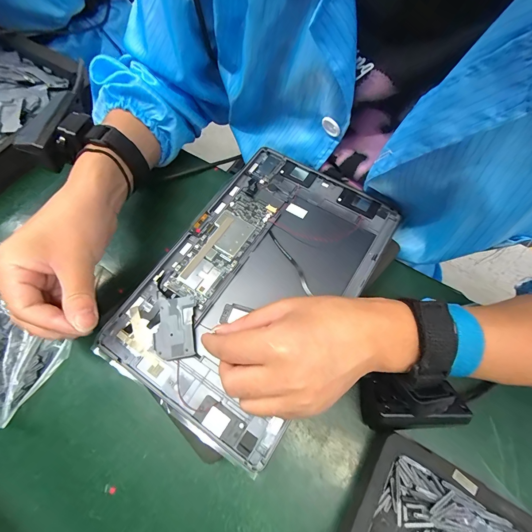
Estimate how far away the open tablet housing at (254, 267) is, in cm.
26.3
